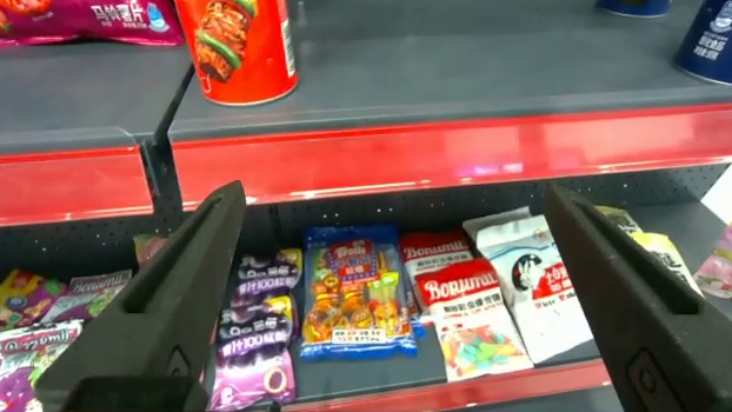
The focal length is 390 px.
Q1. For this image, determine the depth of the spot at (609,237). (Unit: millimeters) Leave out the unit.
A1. 102

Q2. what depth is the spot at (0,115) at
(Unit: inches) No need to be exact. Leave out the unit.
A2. 9

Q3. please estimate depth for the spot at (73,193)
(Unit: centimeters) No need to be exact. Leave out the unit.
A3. 21

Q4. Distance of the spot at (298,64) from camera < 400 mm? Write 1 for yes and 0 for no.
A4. 1

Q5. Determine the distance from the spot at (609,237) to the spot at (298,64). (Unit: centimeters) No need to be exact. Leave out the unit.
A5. 24

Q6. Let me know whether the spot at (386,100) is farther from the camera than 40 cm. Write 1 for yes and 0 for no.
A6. 0

